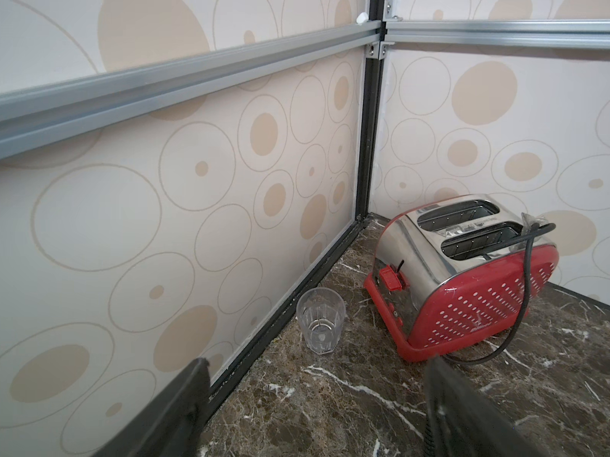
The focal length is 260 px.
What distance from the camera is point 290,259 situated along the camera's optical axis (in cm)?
57.7

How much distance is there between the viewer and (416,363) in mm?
442

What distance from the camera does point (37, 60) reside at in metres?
0.19

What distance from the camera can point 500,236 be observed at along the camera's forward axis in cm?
39.5

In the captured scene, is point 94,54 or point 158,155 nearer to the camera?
point 94,54

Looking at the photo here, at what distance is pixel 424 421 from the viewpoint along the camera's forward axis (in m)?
0.38

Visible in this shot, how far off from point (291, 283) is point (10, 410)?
0.44m

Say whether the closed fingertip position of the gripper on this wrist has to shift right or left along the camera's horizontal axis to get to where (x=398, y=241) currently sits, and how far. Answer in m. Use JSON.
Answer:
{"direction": "right", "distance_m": 0.151}

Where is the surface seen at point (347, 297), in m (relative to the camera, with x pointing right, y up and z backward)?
(0.092, -0.139, -0.549)

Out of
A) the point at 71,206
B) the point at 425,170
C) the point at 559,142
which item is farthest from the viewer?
the point at 425,170

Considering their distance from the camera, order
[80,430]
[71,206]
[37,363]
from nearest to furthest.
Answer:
[71,206] < [37,363] < [80,430]

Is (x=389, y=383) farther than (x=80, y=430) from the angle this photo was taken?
Yes

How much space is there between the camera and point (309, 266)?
0.66m

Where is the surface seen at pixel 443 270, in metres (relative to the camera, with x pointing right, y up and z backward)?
(0.194, -0.056, -0.350)

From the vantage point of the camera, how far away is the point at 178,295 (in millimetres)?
367

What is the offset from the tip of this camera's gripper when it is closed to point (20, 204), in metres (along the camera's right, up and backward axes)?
(-0.230, 0.068, -0.118)

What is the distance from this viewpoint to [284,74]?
0.38 meters

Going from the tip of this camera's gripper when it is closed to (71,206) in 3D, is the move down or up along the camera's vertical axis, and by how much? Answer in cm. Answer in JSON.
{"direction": "up", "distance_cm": 6.8}

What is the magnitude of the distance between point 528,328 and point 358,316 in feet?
1.06

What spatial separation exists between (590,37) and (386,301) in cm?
47.1

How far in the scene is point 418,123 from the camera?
1.872 feet

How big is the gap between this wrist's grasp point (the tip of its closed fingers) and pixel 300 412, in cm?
38.2

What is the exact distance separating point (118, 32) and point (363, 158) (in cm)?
55.1

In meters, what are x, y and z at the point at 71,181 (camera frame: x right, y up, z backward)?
(-0.204, 0.038, -0.233)

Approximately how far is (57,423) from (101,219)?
22.7cm

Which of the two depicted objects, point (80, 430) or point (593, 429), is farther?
point (593, 429)

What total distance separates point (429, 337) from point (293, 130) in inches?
15.28
